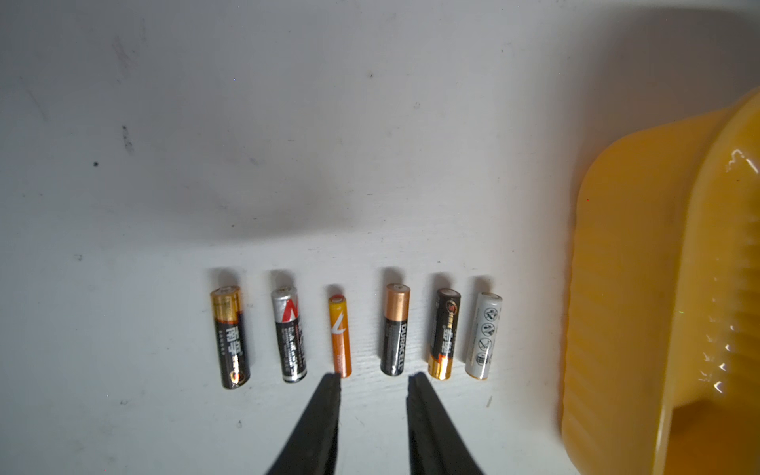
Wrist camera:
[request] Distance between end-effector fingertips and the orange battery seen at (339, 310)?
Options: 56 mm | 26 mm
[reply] 56 mm
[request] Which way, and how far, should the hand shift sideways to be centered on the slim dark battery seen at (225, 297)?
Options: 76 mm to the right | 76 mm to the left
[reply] 76 mm to the left
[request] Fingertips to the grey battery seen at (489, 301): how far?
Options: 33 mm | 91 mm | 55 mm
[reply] 91 mm
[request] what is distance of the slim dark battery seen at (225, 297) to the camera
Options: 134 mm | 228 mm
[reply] 134 mm
